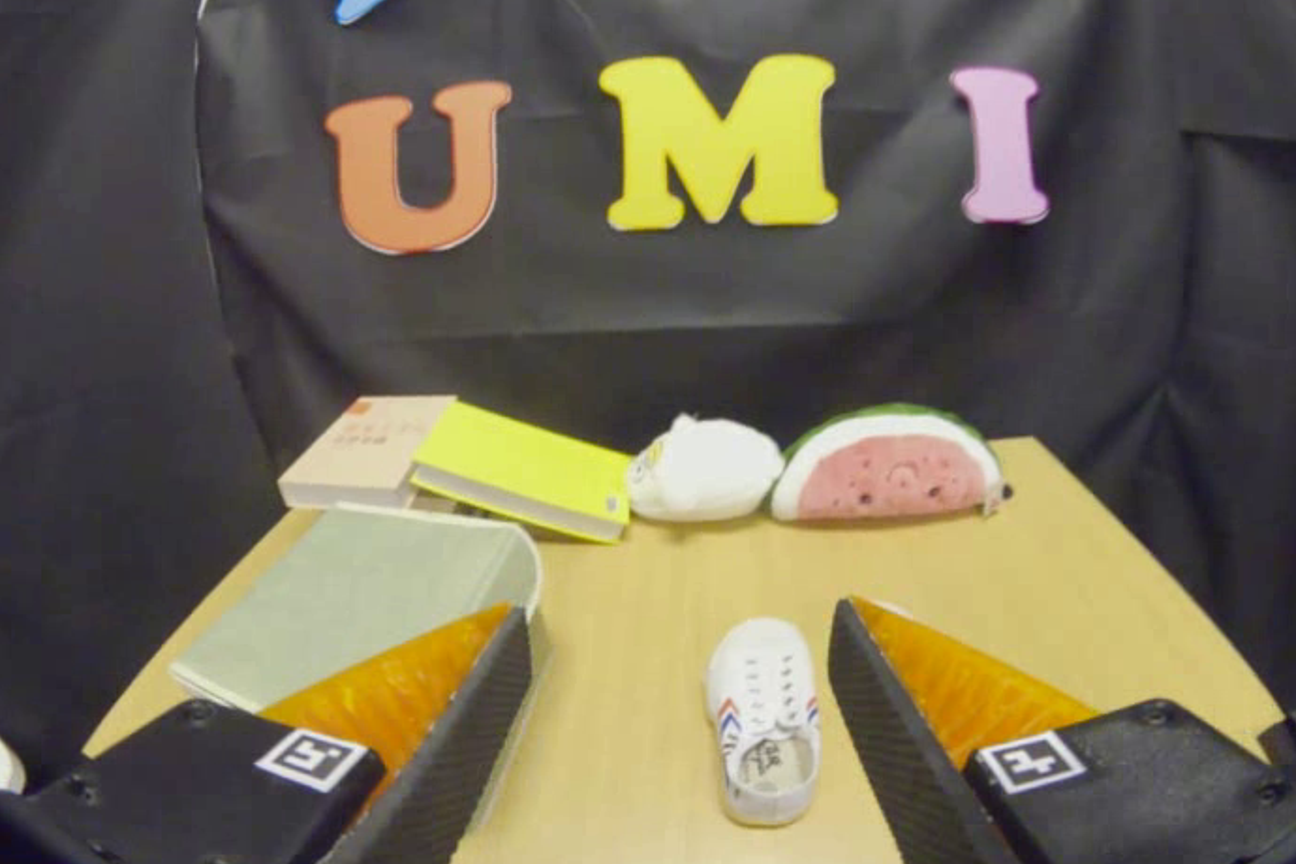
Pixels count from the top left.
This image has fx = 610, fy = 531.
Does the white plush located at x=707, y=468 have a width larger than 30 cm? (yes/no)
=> No
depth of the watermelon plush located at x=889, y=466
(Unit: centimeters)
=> Depth: 66.9 cm.
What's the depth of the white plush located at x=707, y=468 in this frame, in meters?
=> About 0.686 m from the camera.
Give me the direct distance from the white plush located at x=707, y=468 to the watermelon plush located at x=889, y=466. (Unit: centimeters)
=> Around 21.2 cm.
